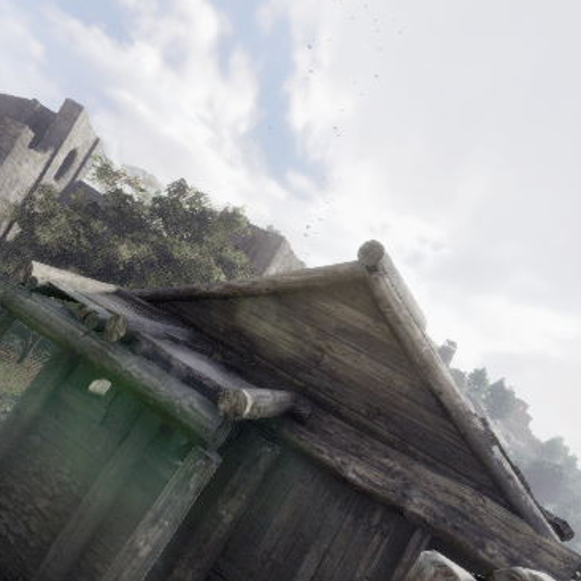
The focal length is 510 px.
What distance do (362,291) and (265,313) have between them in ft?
5.77

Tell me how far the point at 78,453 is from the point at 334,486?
15.7ft

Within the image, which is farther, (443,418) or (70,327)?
(443,418)

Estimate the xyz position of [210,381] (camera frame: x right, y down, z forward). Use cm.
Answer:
(-113, 129, 688)

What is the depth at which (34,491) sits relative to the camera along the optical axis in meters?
8.88

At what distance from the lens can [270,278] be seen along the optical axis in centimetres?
928

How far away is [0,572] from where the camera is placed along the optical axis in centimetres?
834

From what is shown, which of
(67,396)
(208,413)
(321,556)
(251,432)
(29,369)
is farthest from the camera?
(29,369)

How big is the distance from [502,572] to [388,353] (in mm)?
5441

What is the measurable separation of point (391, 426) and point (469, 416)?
114cm

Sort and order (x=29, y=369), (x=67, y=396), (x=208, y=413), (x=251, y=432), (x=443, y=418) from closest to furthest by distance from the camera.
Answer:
(x=208, y=413) → (x=443, y=418) → (x=251, y=432) → (x=67, y=396) → (x=29, y=369)

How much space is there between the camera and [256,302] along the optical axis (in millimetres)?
9404

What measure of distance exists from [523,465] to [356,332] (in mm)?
74354

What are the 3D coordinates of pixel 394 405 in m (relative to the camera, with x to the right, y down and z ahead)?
(1.62, 1.87, 8.21)

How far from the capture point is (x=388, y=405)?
27.0ft

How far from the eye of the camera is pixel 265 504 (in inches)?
314

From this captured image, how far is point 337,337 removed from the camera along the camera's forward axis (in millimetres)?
8782

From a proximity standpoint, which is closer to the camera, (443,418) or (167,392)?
(167,392)

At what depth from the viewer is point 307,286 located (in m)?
9.06

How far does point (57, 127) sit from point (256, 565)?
33938 mm

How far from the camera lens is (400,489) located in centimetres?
758

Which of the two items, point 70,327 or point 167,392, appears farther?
point 70,327

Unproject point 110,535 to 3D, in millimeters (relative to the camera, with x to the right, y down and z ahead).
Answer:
(-3153, 4310, 8206)
